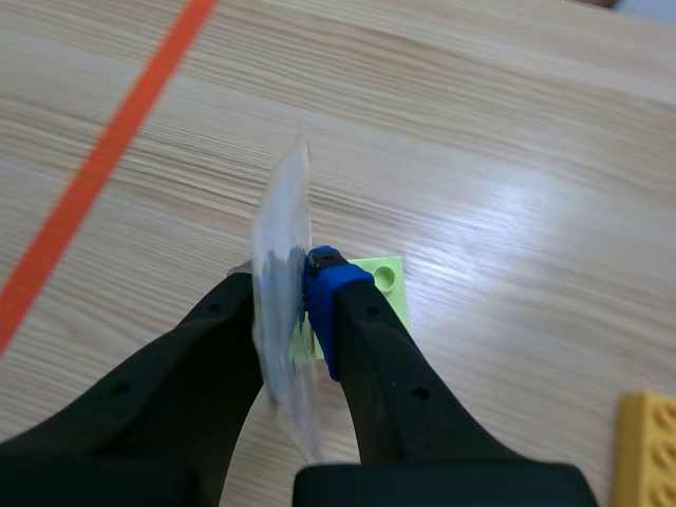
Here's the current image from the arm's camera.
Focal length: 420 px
From the camera's point of view, is the yellow brick @ x=646, y=445 more than 300 millimeters away?
Answer: no
Give me the depth of pixel x=108, y=236. Answer in millimeters. Leave out the unit.
Answer: 228
Where along the depth axis is pixel x=600, y=400, counting from the camera? Answer in millimeters. Leave out the unit.
Answer: 209
How far back from the lens is pixel x=144, y=91? Answer in millimeters. Leave out the unit.
Answer: 263
Find which of pixel x=616, y=265 and pixel x=649, y=454 lies farther from the camera.
Answer: pixel x=616, y=265
In this picture, how far from the camera is pixel x=413, y=296? Answer in millimeters. Leave out the unit.
Answer: 224
Work out how far pixel x=470, y=191 is from the camera's viewpoint. Answer in millimeters. Leave out the unit.
Answer: 249
